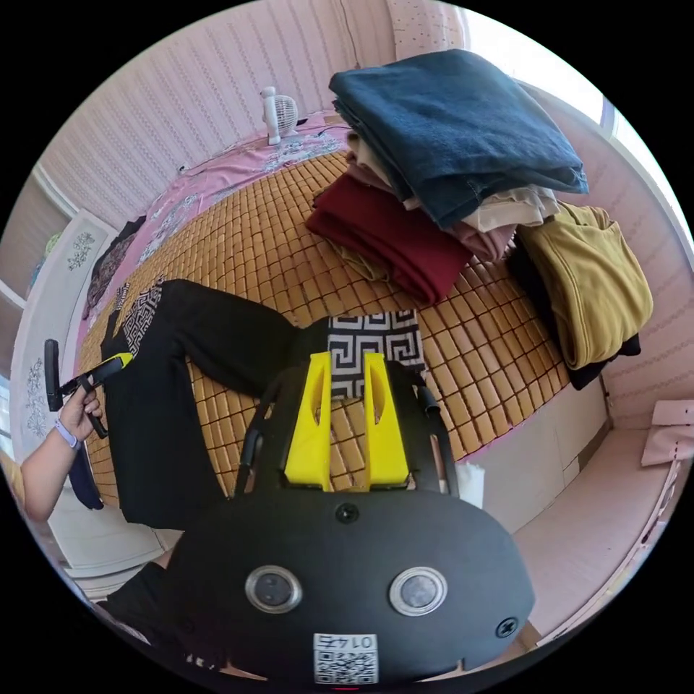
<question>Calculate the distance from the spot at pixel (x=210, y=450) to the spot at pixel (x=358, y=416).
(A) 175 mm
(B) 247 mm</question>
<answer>B</answer>
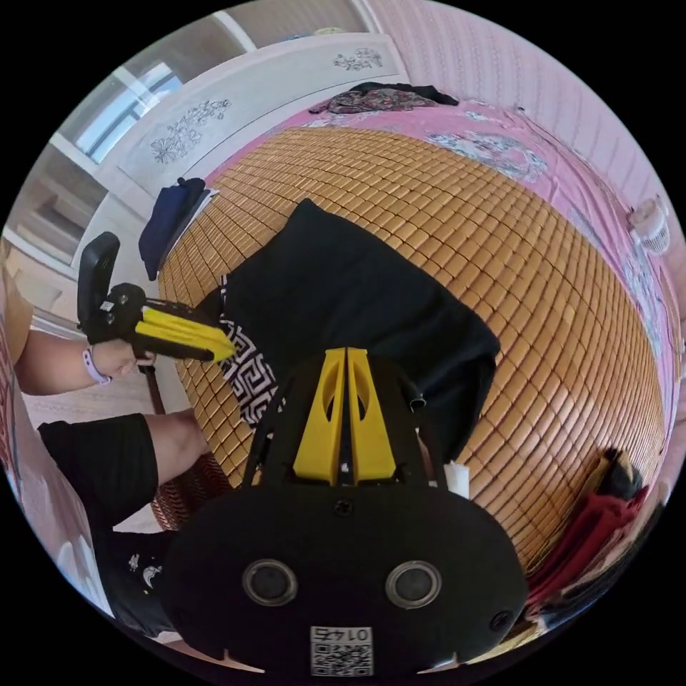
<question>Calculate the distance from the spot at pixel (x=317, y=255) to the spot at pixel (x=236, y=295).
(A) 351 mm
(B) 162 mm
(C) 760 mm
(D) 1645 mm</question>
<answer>B</answer>
